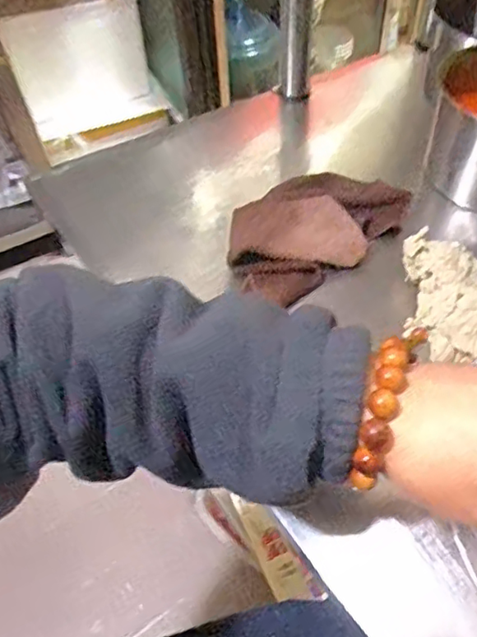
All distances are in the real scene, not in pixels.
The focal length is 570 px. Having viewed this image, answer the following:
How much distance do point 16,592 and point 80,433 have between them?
39.68 inches

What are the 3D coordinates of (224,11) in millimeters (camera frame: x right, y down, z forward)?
(-25, -818, 1620)

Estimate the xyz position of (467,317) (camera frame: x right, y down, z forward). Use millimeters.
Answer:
(187, 0, 442)

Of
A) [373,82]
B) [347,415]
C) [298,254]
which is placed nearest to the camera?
[347,415]

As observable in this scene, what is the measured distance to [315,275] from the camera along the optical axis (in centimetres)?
52.7

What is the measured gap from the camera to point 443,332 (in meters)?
0.452

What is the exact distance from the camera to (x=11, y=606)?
3.750 feet

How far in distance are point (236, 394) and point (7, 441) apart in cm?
12.4

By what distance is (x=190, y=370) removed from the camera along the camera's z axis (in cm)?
29.6

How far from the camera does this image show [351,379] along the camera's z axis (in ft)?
0.909

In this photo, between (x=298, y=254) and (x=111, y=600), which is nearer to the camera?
(x=298, y=254)

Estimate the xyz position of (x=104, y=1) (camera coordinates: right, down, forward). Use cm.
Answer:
(-31.4, -77.7, 154.1)

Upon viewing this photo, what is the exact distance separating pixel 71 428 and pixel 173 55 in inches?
64.45

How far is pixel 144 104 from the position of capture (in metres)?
1.861

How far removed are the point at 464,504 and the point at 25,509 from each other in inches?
41.99

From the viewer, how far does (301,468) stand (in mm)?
273

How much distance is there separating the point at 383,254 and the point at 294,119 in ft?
0.923

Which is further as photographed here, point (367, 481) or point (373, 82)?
point (373, 82)

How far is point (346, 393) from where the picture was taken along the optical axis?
0.898ft

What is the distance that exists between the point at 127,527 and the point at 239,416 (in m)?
0.983

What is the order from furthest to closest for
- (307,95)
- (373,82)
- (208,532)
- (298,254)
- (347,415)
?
1. (208,532)
2. (373,82)
3. (307,95)
4. (298,254)
5. (347,415)

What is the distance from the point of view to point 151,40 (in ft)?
5.451

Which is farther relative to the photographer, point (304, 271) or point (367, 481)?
point (304, 271)
